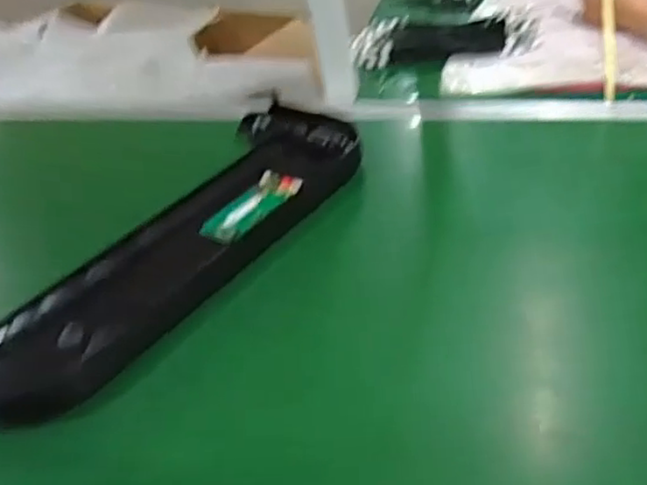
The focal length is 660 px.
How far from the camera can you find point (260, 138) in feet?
3.036

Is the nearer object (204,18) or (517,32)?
(517,32)

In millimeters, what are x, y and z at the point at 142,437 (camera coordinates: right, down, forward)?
(-145, 159, 582)

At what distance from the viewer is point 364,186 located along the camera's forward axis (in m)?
0.790

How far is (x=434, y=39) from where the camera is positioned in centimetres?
102.3

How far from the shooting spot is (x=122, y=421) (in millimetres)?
580

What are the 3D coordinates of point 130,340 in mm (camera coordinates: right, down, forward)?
(-163, 83, 612)

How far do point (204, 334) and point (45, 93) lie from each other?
1.078 meters

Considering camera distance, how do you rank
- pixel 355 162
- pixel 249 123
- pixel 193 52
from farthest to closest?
pixel 193 52 → pixel 249 123 → pixel 355 162

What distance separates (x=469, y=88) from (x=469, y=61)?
0.315ft

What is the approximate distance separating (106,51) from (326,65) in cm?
85.0

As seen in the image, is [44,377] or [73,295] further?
[73,295]

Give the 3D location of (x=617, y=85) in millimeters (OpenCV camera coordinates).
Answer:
(399, -214, 843)

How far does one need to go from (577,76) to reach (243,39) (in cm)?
186.7

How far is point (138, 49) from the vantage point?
5.318 feet

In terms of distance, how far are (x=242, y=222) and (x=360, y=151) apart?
170 millimetres

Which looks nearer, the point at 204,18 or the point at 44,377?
the point at 44,377

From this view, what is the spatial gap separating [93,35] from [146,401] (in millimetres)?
1206

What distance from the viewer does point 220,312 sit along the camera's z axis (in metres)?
0.656

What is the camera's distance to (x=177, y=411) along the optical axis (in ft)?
1.976

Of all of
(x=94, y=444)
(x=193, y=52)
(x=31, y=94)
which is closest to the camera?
(x=94, y=444)

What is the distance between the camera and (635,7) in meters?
0.911

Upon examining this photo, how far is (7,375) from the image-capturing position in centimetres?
63.3
